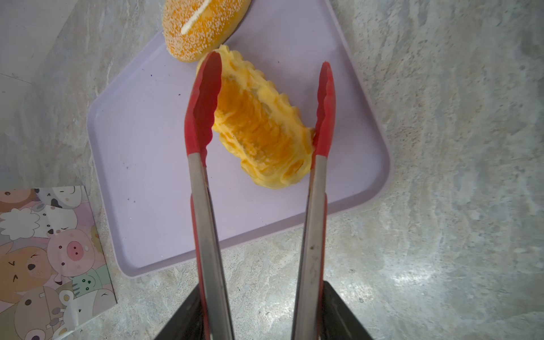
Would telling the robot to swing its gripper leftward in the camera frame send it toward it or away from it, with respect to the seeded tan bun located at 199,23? toward it
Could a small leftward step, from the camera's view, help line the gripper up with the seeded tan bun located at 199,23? yes
